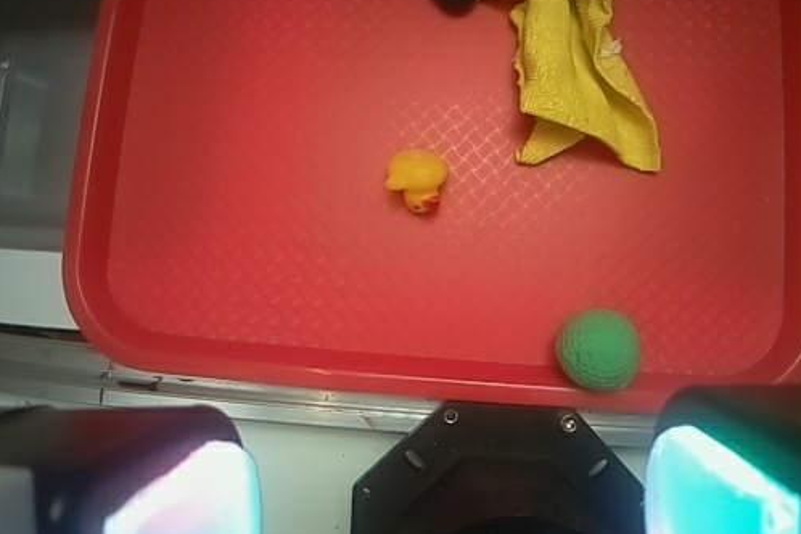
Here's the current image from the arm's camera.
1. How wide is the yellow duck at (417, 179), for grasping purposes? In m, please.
Roughly 0.029 metres
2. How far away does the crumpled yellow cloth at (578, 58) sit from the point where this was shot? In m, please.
Roughly 0.288 metres
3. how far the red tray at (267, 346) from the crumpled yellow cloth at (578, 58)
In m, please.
Roughly 0.232 metres
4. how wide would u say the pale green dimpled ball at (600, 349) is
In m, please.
Roughly 0.041 metres
